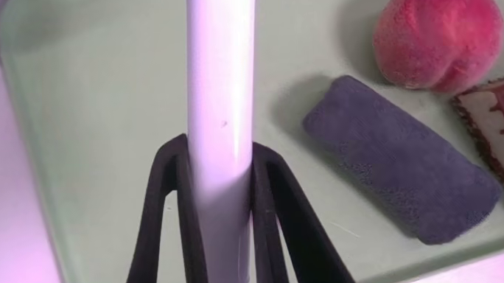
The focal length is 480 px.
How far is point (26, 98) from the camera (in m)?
0.332
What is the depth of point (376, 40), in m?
0.306
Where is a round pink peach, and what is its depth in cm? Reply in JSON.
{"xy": [440, 24], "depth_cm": 26.6}
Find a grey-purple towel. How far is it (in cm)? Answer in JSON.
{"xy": [437, 192], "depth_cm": 28.5}
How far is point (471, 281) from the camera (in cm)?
32.9
